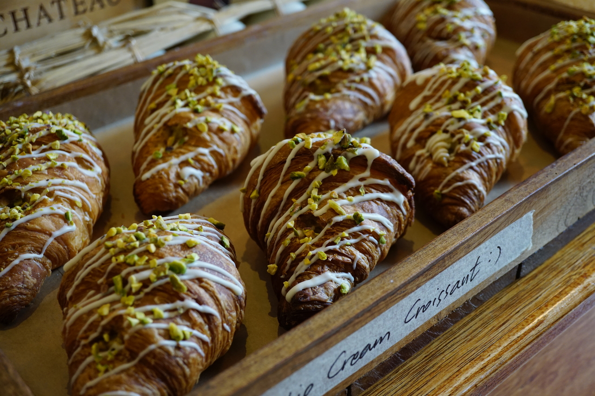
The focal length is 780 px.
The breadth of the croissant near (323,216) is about four inches.
